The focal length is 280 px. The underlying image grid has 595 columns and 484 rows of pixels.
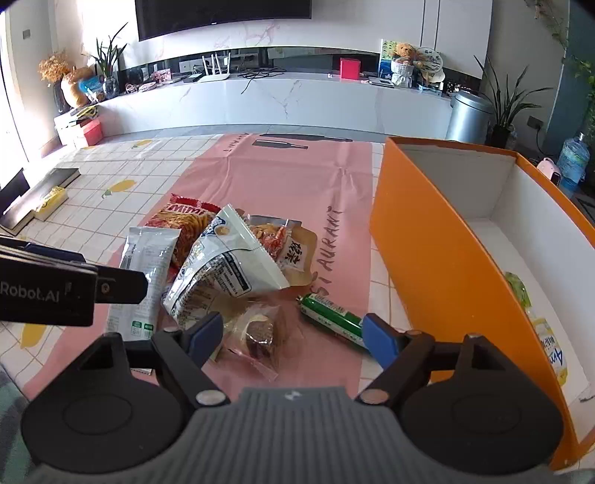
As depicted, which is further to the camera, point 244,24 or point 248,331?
point 244,24

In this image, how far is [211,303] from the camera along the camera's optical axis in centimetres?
20.4

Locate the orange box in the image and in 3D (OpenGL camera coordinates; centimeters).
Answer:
(438, 260), at (10.1, -0.7, -17.8)

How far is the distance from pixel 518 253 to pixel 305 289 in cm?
29.3

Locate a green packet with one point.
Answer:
[517,290]

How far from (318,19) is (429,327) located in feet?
5.927

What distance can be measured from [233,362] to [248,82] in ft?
5.328

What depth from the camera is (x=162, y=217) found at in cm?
26.4

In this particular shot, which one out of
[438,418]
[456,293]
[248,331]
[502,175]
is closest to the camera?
[438,418]

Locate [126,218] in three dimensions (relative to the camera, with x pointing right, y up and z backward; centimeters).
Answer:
(-23.2, 4.4, -33.2)

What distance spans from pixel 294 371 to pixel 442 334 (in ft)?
0.377

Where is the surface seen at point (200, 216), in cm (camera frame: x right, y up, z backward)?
(-9.7, 3.6, -27.2)

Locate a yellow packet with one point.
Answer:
[554,354]

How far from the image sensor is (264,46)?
1424mm

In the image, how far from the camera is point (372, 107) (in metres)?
1.427

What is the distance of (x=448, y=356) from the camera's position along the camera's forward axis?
75mm

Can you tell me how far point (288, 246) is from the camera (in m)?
0.276

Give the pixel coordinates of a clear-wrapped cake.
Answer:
[260,335]

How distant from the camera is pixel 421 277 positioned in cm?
20.5

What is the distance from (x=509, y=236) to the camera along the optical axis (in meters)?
0.301

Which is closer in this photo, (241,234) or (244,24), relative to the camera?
(241,234)

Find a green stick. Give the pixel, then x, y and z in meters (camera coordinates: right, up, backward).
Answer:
(333, 317), at (0.030, -0.051, -0.211)
